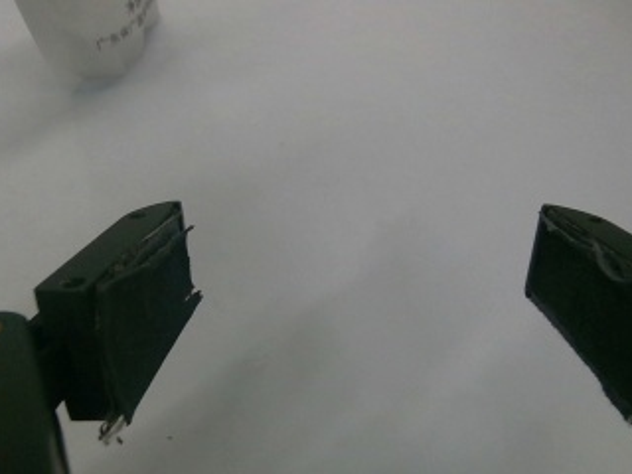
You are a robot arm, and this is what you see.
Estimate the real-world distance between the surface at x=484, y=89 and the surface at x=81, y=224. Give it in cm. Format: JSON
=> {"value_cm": 20.1}
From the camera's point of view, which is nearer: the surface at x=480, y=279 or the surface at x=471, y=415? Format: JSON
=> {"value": "surface at x=471, y=415"}
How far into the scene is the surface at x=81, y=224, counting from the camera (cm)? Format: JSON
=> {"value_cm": 16.6}
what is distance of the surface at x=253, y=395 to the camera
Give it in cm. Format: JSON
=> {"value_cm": 13.8}
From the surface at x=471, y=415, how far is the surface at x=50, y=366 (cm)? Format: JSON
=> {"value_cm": 12.3}
